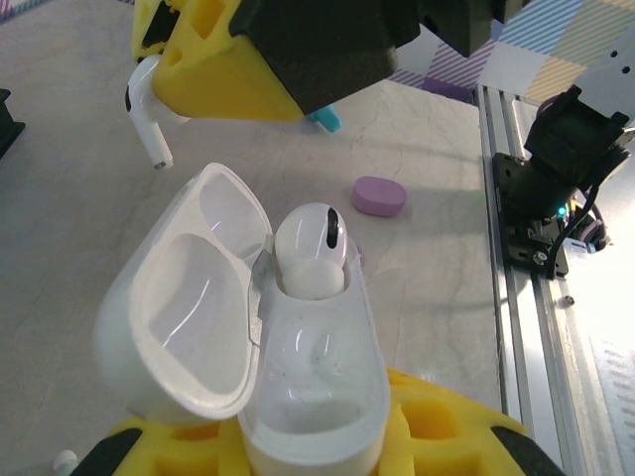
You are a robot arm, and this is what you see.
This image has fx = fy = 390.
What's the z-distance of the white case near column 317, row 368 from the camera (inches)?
Looks like 2.4in.
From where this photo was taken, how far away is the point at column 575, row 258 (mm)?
The point at column 575, row 258 sits about 447mm away.
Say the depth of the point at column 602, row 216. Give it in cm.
I'd estimate 50.7cm.
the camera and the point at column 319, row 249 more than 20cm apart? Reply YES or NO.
NO
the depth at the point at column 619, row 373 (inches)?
I'd estimate 14.1in.
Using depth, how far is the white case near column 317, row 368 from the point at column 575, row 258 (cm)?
49.3cm
